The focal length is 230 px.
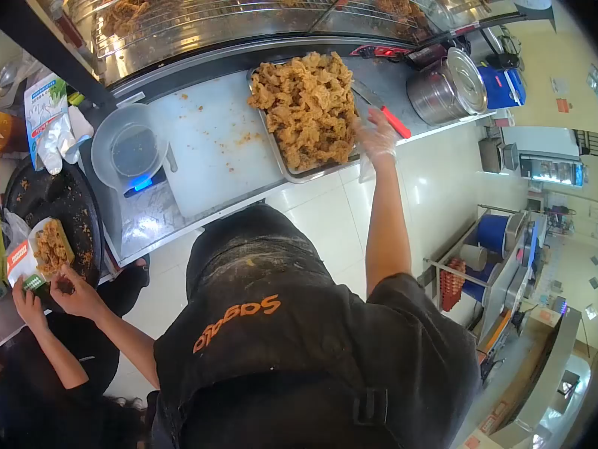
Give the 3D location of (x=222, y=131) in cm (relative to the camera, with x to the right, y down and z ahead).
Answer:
(-16.3, -20.0, 44.7)

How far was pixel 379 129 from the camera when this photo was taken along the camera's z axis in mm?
425

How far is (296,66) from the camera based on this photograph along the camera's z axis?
1.266 feet

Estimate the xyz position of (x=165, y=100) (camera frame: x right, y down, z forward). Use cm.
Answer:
(-29.0, -27.6, 39.2)

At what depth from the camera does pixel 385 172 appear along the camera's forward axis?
16.82 inches

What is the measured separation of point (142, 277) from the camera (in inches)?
44.33

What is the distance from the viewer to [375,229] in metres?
0.421

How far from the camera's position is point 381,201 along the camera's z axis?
0.428 meters

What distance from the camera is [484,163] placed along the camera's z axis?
248.5 cm

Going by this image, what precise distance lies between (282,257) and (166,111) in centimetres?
39.7

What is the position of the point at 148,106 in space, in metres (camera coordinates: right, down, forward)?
(-0.322, -0.258, 0.371)

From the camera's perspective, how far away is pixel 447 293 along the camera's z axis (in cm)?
198.2

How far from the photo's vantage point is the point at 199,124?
1.405 ft

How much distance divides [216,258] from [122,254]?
0.826ft

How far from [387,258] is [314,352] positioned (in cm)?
29.2
